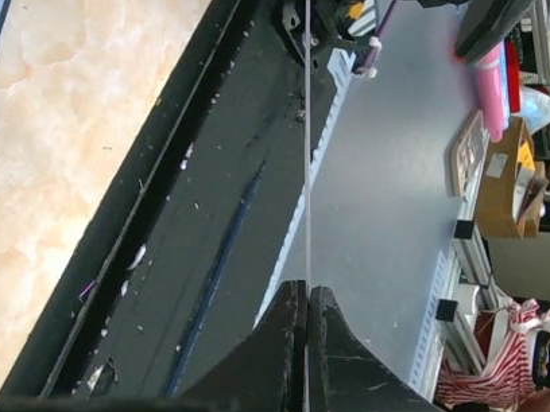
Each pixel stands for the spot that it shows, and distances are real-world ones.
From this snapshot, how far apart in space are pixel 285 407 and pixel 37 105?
216 millimetres

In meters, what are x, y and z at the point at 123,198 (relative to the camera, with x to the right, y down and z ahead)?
(-0.076, -0.004, 0.299)

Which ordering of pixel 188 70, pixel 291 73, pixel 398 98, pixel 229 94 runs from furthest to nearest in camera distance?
pixel 398 98
pixel 291 73
pixel 229 94
pixel 188 70

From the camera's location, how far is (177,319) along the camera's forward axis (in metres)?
0.329

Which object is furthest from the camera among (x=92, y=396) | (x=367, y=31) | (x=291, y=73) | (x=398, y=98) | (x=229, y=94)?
(x=398, y=98)

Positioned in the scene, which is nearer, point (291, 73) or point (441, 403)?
point (291, 73)

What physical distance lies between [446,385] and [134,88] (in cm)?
82.0

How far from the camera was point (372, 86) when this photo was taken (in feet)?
1.776

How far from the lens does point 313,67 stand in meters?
0.434

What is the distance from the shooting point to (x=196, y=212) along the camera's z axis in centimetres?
34.0

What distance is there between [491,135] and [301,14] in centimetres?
62.9

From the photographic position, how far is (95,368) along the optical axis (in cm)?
28.2

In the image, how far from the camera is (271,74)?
39.9 cm

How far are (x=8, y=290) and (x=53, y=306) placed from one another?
0.083 feet

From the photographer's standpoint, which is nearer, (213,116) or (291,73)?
(213,116)

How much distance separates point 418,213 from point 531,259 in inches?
170.55

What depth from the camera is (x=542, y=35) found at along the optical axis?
1.302 m

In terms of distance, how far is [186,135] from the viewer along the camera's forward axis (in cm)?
33.5

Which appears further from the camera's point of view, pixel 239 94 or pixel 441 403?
pixel 441 403

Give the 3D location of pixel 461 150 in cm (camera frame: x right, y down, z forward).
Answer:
(25.5, -7.6, 78.4)

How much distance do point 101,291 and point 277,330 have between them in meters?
0.205

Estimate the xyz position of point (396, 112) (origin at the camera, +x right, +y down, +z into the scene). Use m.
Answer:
(0.126, -0.096, 0.596)

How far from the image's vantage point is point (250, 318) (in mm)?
385
